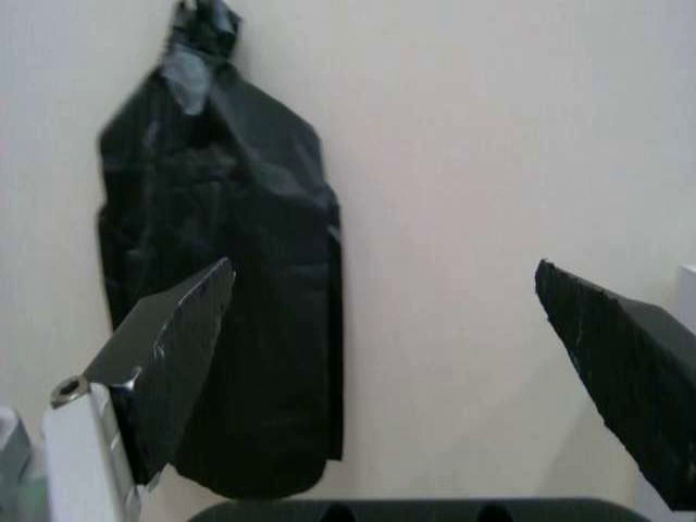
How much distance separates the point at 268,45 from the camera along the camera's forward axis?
34.7 centimetres

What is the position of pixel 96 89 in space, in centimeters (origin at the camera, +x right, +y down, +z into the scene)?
(-29.7, -15.4, 41.9)

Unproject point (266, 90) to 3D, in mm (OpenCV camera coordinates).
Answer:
(-78, -129, 355)

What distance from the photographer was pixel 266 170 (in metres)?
0.351

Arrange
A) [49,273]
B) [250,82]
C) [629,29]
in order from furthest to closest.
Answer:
1. [49,273]
2. [250,82]
3. [629,29]

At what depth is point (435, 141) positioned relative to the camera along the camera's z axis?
307mm

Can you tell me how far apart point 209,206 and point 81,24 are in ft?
0.751

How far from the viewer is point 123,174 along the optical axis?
0.408m

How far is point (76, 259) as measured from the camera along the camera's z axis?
47.3 cm

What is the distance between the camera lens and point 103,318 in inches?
19.18

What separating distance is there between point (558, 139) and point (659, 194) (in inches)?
3.44

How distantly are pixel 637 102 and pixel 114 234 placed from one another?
1.780ft

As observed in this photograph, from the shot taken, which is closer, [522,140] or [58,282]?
[522,140]

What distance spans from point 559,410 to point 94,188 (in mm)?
557

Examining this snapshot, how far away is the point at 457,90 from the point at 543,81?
6.8 cm

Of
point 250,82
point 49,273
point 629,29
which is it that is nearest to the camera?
point 629,29

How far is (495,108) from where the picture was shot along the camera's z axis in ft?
0.966

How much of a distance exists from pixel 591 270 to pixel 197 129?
1.251ft

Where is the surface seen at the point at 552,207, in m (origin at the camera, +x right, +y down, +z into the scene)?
(0.177, -0.035, 0.298)

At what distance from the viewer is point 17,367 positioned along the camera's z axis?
1.707 feet

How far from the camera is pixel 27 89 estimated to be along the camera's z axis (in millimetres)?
425

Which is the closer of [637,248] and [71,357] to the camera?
[637,248]

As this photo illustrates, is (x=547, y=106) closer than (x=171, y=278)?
Yes
